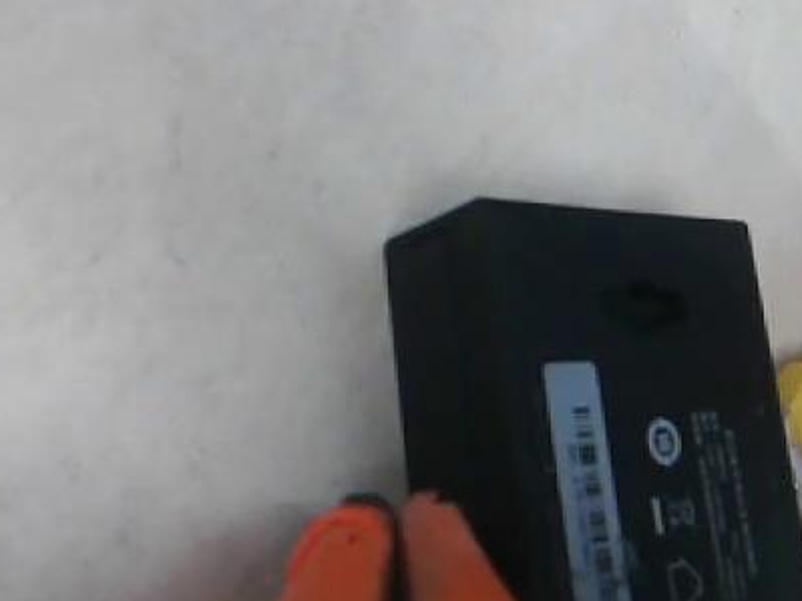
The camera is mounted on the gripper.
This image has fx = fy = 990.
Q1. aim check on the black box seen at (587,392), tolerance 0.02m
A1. No.

